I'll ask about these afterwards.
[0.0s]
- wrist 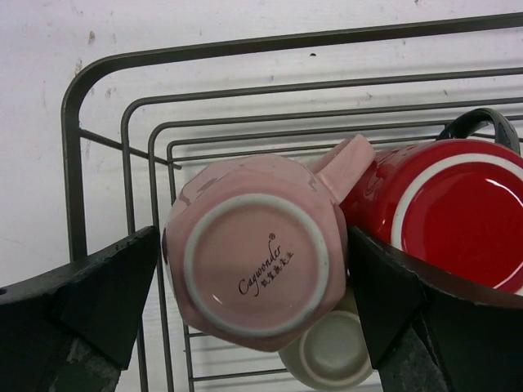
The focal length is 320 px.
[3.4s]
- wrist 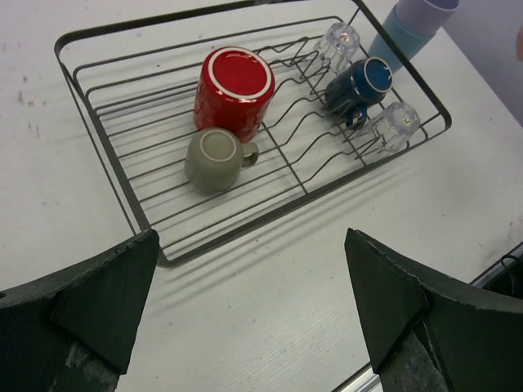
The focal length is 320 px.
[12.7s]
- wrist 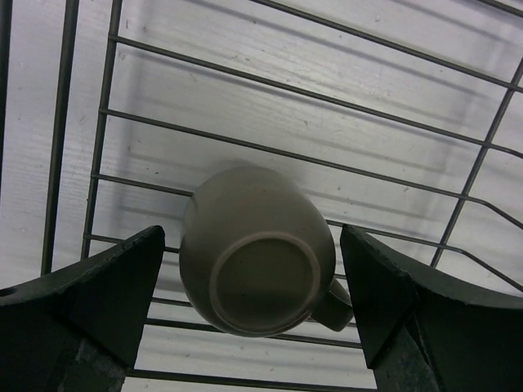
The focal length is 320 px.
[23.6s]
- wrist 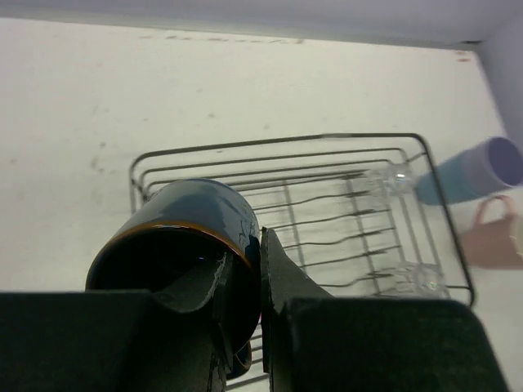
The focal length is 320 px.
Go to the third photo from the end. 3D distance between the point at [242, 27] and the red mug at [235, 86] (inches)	10
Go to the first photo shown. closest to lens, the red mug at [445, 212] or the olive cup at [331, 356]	red mug
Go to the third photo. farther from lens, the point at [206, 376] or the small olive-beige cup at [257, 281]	point at [206, 376]
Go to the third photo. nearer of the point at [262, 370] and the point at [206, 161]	point at [206, 161]
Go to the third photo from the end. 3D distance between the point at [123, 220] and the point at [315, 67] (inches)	15
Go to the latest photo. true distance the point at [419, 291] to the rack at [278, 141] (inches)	12
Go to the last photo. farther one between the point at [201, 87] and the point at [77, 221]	point at [201, 87]
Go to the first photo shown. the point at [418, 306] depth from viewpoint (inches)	3
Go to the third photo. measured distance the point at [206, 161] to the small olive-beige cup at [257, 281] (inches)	3
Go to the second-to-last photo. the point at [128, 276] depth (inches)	4
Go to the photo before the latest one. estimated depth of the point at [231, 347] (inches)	8
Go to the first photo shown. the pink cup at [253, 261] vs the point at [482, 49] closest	pink cup at [253, 261]
